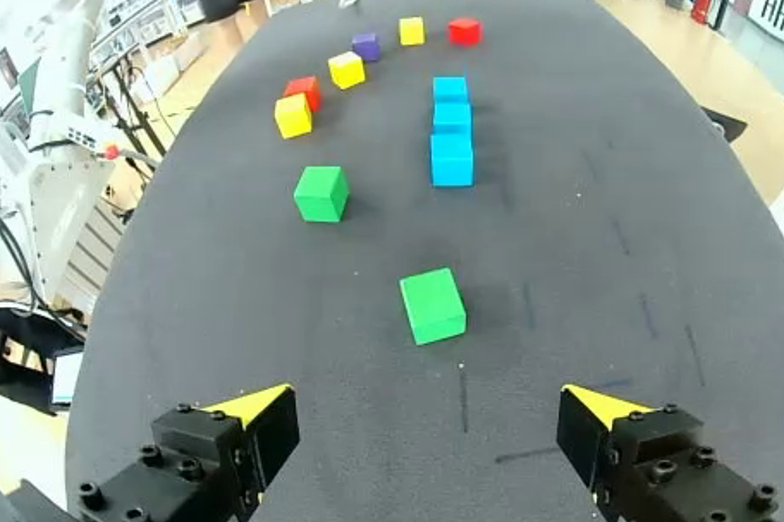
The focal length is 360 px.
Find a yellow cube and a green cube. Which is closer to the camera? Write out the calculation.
Yellow cube: pixel (348, 69), depth: about 35.3 cm
Green cube: pixel (432, 297), depth: about 19.7 cm
Comparison: 19.7 < 35.3
Closer: green cube
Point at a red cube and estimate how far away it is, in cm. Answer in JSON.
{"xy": [305, 86], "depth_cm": 32.6}
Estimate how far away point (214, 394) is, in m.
0.195
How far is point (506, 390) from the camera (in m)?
0.197
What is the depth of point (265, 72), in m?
0.415
